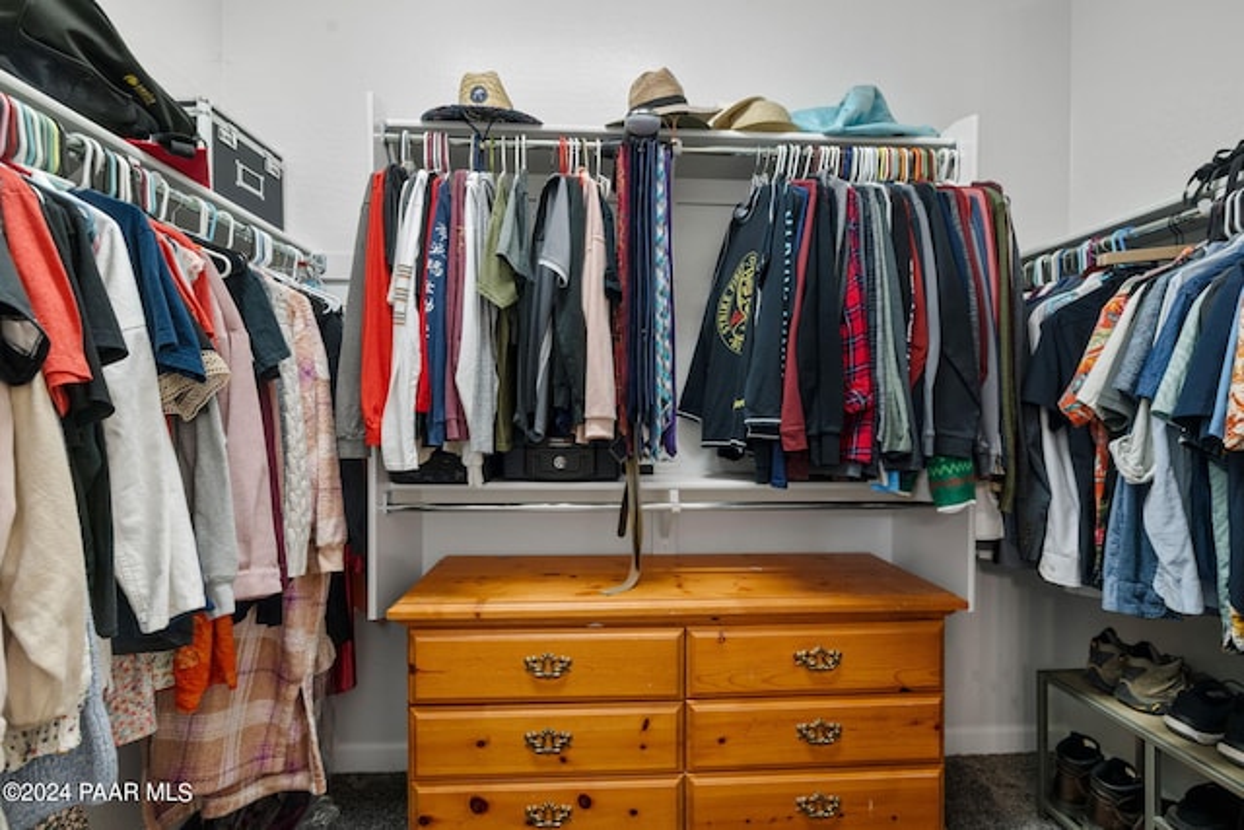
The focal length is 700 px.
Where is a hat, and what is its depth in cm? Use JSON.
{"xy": [858, 117], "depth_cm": 195.5}
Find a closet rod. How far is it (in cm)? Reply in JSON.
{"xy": [681, 138], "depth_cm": 192.5}
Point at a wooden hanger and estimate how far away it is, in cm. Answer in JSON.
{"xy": [1141, 255], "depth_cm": 165.9}
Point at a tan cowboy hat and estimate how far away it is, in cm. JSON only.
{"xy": [481, 102], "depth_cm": 187.2}
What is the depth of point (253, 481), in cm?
144.7
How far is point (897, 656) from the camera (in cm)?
175.1
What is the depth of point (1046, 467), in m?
1.737
